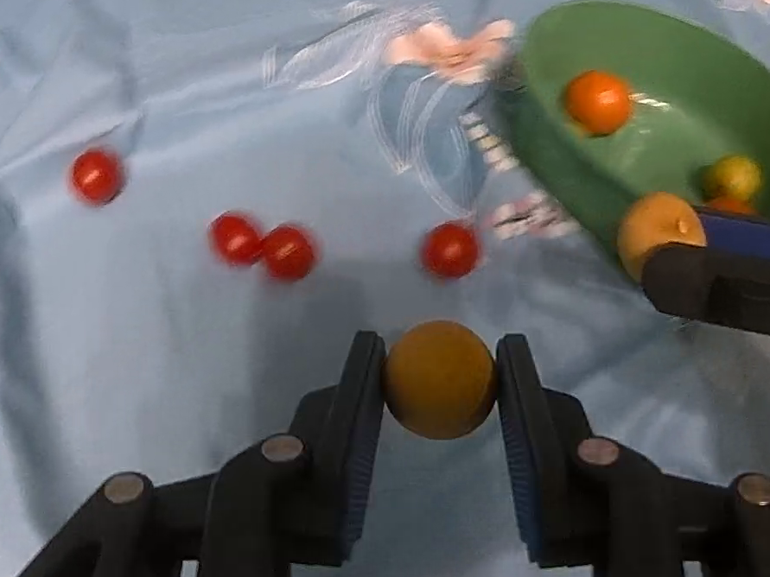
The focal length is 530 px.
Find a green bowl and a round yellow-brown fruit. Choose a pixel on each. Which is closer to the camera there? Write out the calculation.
Green bowl: at (550, 56), depth ≈ 32.3 cm
Round yellow-brown fruit: at (441, 382), depth ≈ 10.3 cm
Compare the depths: 10.3 < 32.3
Answer: round yellow-brown fruit
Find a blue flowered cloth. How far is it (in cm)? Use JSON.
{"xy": [187, 68], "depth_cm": 31.3}
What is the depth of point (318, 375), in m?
0.224
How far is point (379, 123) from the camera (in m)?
0.315
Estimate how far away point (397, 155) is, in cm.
31.1
